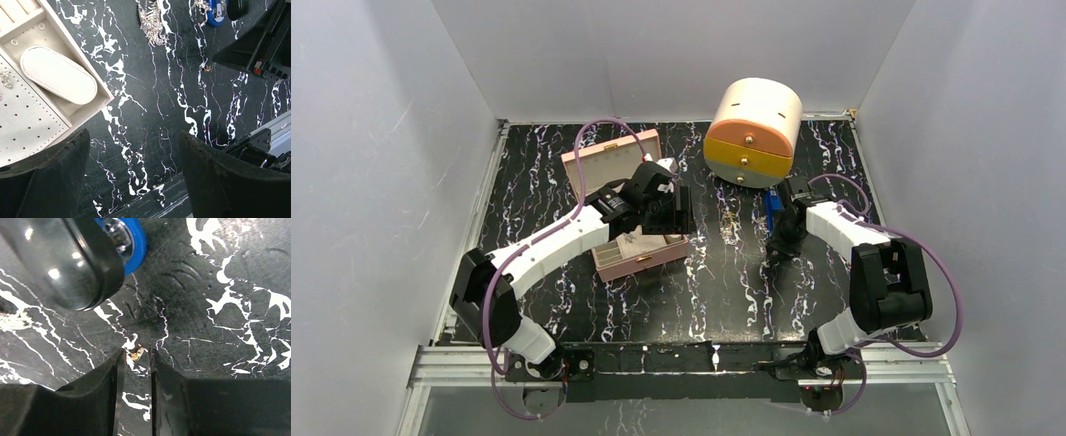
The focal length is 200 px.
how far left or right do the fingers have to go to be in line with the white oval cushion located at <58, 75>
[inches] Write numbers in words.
Three inches to the left
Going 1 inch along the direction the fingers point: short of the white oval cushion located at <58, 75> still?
Yes
